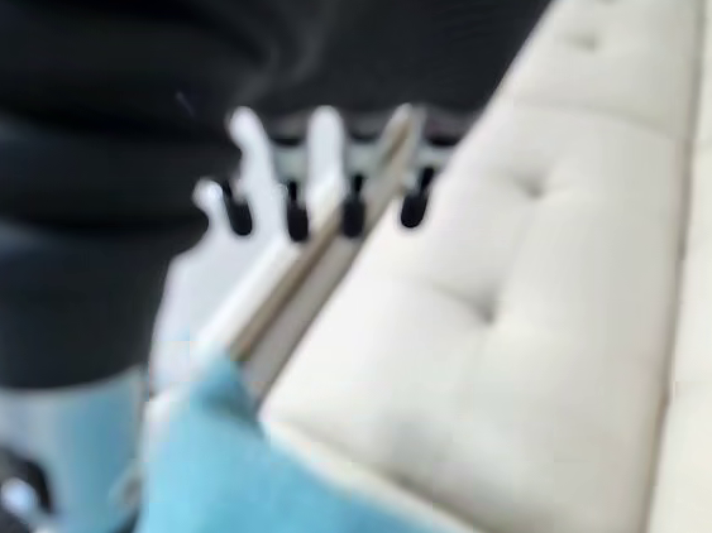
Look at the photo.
As far as I can tell, the spot at (71, 445) is 5.9 cm from the camera.
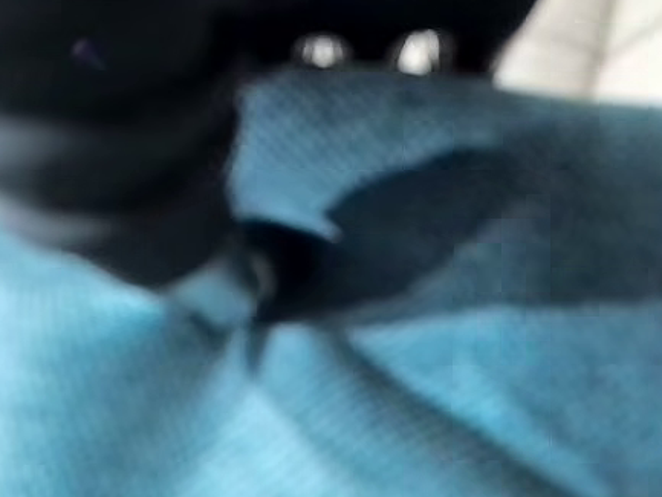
As far as I can tell, the spot at (639, 344) is 8.3 cm from the camera.
